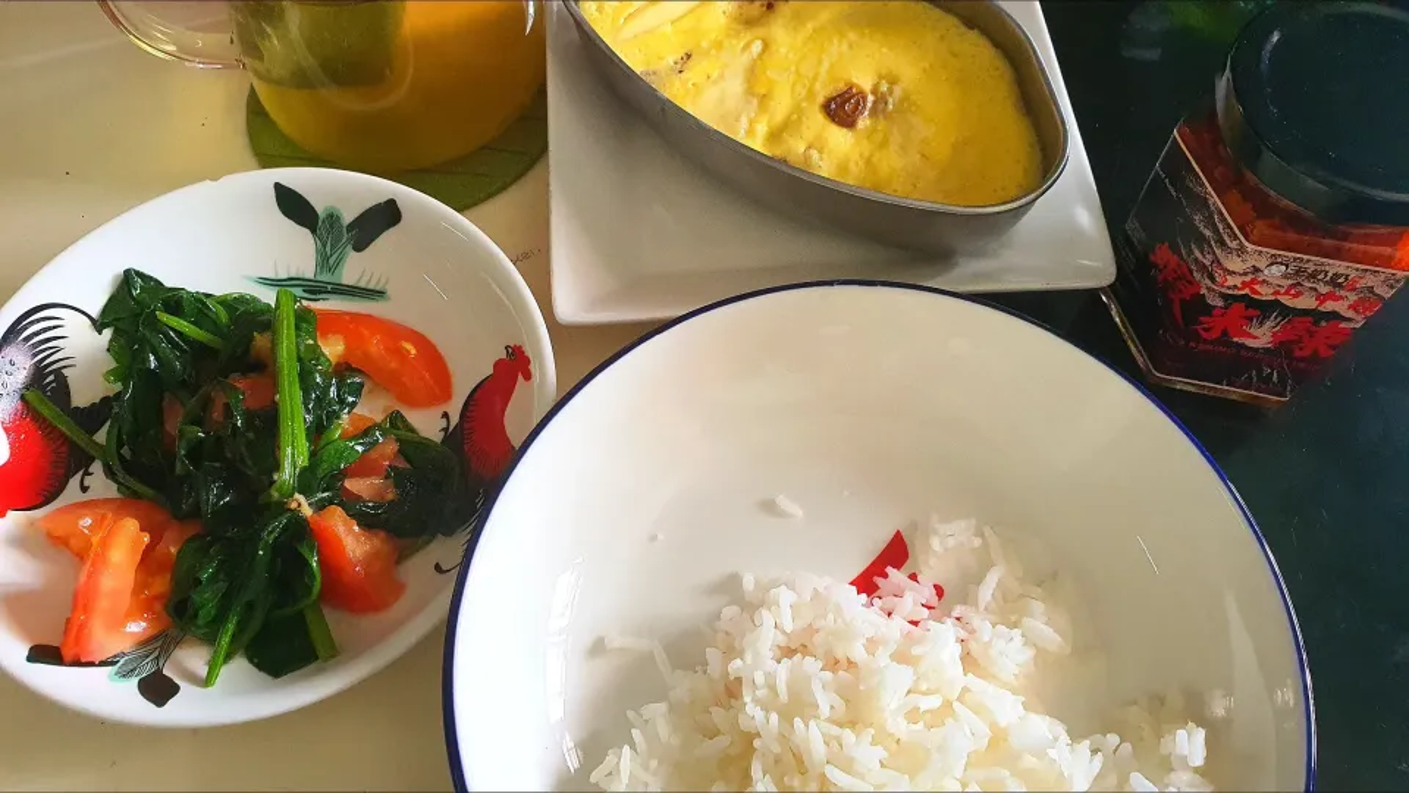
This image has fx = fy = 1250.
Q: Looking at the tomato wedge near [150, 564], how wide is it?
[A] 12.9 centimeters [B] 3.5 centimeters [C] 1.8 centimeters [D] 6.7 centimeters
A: [B] 3.5 centimeters
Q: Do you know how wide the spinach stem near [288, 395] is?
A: 0.9 centimeters.
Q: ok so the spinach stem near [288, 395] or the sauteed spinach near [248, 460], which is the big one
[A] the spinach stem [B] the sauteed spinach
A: [B] the sauteed spinach
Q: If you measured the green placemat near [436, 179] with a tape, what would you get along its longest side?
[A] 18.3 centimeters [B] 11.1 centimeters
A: [B] 11.1 centimeters
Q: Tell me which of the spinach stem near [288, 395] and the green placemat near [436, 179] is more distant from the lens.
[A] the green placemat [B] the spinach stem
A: [A] the green placemat
